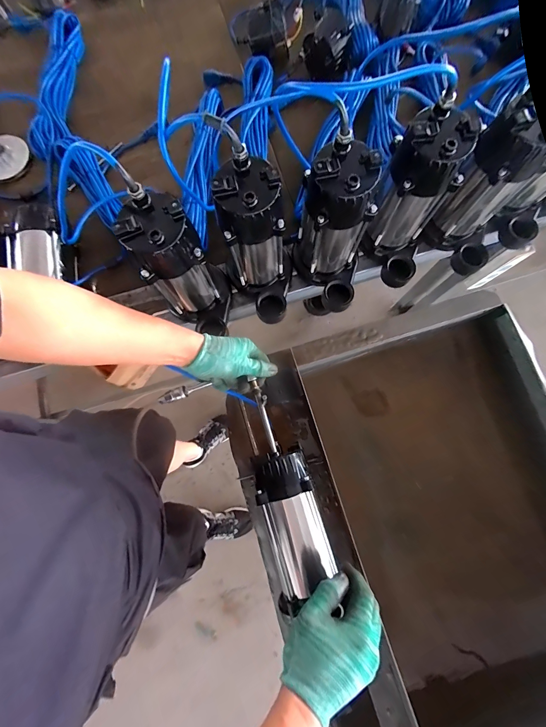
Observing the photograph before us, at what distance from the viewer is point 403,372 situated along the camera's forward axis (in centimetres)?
81.9

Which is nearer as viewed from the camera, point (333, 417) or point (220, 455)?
point (333, 417)

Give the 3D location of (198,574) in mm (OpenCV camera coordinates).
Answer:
(-306, 874, 1267)

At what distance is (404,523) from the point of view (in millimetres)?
666

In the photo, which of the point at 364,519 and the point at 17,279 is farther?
the point at 364,519

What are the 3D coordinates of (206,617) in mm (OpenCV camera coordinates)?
(-274, 1050, 1268)

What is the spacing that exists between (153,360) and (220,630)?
4.459 feet

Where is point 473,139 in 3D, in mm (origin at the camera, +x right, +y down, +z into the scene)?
(260, -291, 398)

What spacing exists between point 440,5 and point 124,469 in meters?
1.151

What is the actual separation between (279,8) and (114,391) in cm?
127.9

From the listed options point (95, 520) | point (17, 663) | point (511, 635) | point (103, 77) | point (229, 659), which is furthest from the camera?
point (229, 659)

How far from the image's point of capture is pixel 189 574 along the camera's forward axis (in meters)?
0.701

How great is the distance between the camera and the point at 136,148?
67.8 cm

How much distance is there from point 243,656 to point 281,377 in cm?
124.2

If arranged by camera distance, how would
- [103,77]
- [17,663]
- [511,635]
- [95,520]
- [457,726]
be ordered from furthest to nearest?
[103,77]
[511,635]
[457,726]
[95,520]
[17,663]

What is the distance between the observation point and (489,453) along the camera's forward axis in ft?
2.241

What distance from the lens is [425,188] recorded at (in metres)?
0.436

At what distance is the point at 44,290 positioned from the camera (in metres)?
0.333

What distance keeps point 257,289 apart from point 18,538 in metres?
0.472

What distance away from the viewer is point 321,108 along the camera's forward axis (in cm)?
70.1

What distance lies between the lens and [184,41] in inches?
28.05

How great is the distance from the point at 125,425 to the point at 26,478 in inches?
11.59
